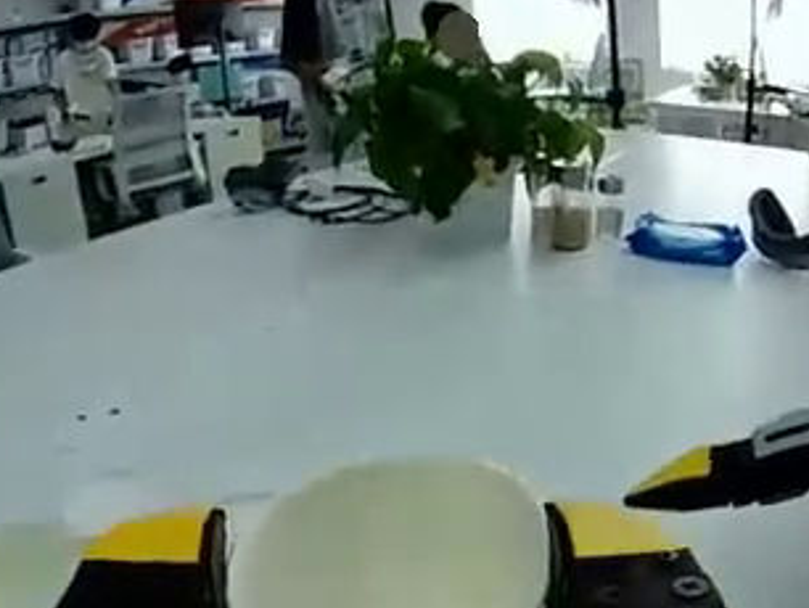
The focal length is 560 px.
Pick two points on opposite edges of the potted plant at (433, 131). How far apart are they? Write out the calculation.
Real span ≈ 39.0 cm
Endpoints: (339, 123), (603, 146)
Apparent span = √((603 - 339)² + (146 - 123)²) = 265 px
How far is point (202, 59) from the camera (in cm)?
435.7
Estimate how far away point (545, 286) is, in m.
0.663
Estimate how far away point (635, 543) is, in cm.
7.6
